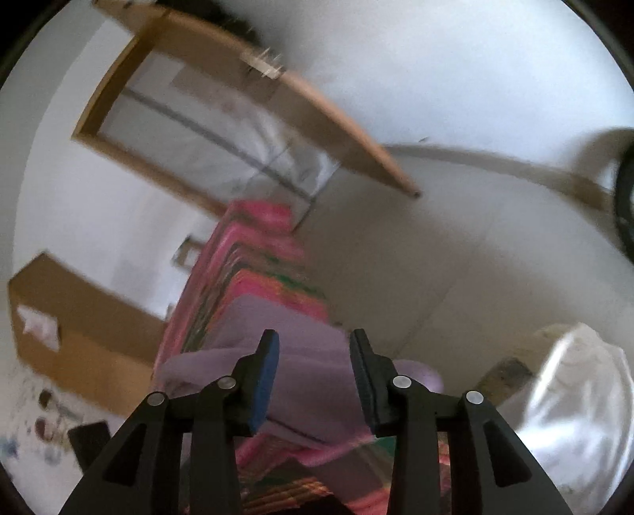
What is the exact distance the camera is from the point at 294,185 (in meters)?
1.963

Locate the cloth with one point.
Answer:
(312, 356)

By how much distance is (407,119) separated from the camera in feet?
3.112

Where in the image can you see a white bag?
(571, 388)

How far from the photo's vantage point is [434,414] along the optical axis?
0.060 m

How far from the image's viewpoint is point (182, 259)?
1.512m

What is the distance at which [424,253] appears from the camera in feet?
3.092

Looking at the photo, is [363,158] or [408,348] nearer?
[408,348]

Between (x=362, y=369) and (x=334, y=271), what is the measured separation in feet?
4.262

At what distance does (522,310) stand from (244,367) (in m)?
0.796

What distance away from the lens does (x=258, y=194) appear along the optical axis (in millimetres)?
1898

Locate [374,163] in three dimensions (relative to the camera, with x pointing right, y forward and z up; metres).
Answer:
(0.285, 1.088, 0.528)

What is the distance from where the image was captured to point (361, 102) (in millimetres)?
1048

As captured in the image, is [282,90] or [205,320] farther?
[282,90]

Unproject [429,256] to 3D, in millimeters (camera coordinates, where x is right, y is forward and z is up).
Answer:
(459, 916, 64)

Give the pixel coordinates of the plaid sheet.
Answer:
(258, 253)

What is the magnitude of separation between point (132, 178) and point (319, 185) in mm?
1511

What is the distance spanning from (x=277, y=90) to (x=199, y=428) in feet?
4.035

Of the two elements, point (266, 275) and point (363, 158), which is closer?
point (266, 275)

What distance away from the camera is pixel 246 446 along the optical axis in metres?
0.143
